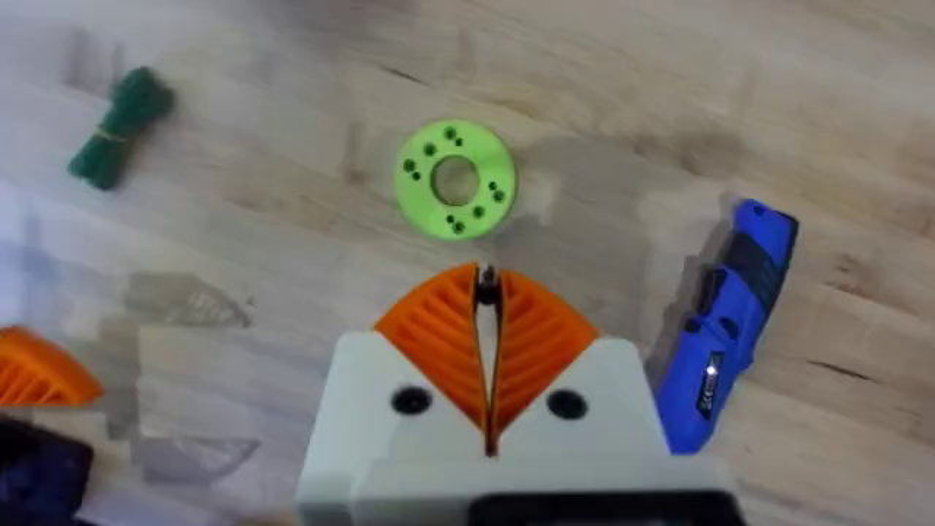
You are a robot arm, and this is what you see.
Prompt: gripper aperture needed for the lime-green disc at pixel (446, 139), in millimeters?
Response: 88 millimeters

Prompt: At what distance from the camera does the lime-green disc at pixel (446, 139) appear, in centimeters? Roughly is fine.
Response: 39 centimeters

